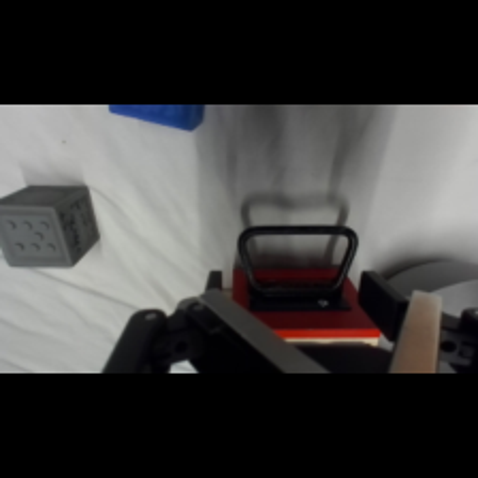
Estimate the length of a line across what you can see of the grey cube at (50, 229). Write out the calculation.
Actual size: about 7.0 cm
Opposite edges: (50, 186), (50, 265)
Size in the image = 265 - 186 = 79 px
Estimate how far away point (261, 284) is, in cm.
23.4
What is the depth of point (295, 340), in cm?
20.9
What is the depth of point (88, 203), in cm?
24.0
